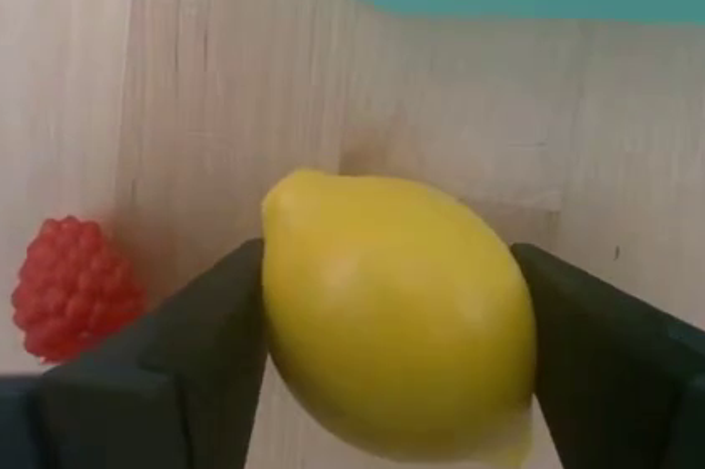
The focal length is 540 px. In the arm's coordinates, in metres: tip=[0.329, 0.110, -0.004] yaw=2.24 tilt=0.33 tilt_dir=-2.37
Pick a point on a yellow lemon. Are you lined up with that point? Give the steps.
Yellow lemon: pixel (398, 294)
Going straight down, the gripper lands at: (398, 273)
Error right in the picture ≈ -0.002 m
Error up in the picture ≈ 0.003 m
Picture right, in the arm's axes = (cos(yaw), sin(yaw)) = (cos(2.24), sin(2.24)) = (-0.620, 0.784)
Picture up, in the arm's axes = (-sin(yaw), cos(yaw)) = (-0.784, -0.620)
Move = error right * picture right + error up * picture up = -0.002 * (-0.620, 0.784) + 0.003 * (-0.784, -0.620) = (-0.001, -0.003) m
New position = tip + move = (0.329, 0.110) + (-0.001, -0.003) = (0.328, 0.107) m
Length of the move = sqrt((-0.001)^2 + (-0.003)^2) = 0.003 m
Lined up (within 0.02 m)? 0.003 < 0.02, so yes
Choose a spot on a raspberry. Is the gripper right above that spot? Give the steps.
Raspberry: pixel (77, 294)
Going straight down, the gripper lands at: (398, 273)
Error right in the picture ≈ -0.060 m
Error up in the picture ≈ -0.003 m
Picture right, in the arm's axes = (cos(yaw), sin(yaw)) = (cos(2.24), sin(2.24)) = (-0.620, 0.784)
Picture up, in the arm's axes = (-sin(yaw), cos(yaw)) = (-0.784, -0.620)
Move = error right * picture right + error up * picture up = -0.060 * (-0.620, 0.784) + (-0.003) * (-0.784, -0.620) = (0.040, -0.045) m
New position = tip + move = (0.329, 0.110) + (0.040, -0.045) = (0.369, 0.065) m
Length of the move = sqrt(0.040^2 + (-0.045)^2) = 0.060 m
Lined up (within 0.02 m)? 0.060 >= 0.02, so no
